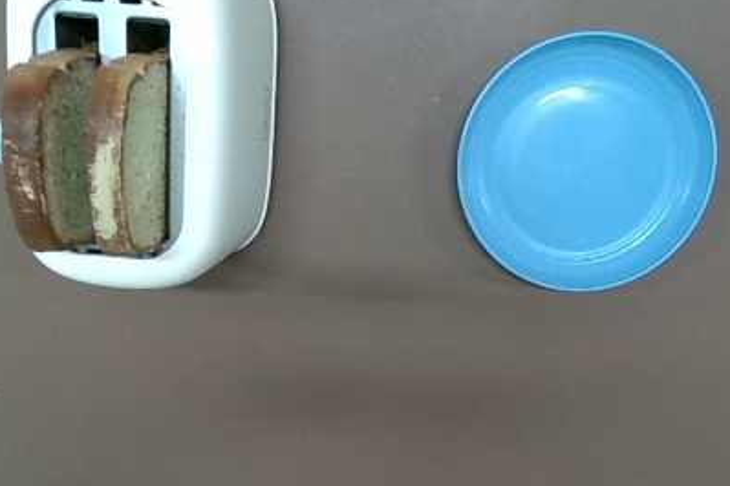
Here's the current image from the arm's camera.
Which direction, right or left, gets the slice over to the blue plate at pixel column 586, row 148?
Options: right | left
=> right
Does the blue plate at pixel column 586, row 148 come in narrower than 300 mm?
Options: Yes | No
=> Yes
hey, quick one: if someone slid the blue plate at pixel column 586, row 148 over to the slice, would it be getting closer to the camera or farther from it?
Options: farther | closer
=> closer
